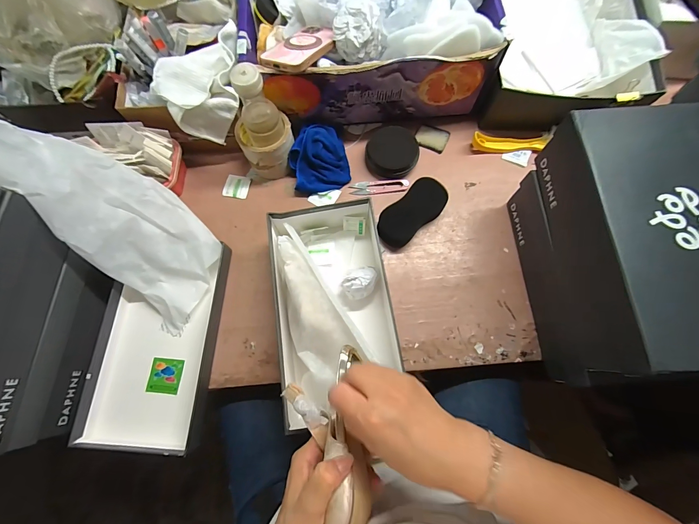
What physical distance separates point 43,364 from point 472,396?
61.1 centimetres

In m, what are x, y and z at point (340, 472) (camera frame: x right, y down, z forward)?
(-0.008, 0.181, 0.273)

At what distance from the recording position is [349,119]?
582mm

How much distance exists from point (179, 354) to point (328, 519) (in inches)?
13.56

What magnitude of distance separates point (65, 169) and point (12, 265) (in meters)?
0.132

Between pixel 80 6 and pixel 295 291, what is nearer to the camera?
pixel 295 291

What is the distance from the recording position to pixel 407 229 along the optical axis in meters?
0.534

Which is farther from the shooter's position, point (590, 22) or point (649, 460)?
point (649, 460)

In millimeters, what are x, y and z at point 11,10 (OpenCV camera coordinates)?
(-479, -357, 450)

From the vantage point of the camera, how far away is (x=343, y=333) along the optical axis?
1.397 feet

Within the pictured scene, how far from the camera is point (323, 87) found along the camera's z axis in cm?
50.6

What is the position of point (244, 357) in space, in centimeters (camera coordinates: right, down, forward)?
(-16.1, 14.7, 48.8)

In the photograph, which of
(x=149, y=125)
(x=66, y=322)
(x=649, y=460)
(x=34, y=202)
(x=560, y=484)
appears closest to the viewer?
(x=560, y=484)

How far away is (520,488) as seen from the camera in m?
0.246

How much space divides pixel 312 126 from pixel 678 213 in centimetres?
48.9

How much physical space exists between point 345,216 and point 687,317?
1.334 feet

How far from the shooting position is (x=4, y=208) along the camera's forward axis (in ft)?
1.201

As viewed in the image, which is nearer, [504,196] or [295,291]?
[295,291]

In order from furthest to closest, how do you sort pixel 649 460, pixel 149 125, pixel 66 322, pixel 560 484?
pixel 649 460
pixel 149 125
pixel 66 322
pixel 560 484

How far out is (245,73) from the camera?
413 millimetres

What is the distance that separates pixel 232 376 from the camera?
48.0 cm

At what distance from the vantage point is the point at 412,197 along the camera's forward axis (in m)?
0.523

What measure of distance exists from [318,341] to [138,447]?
0.286 metres
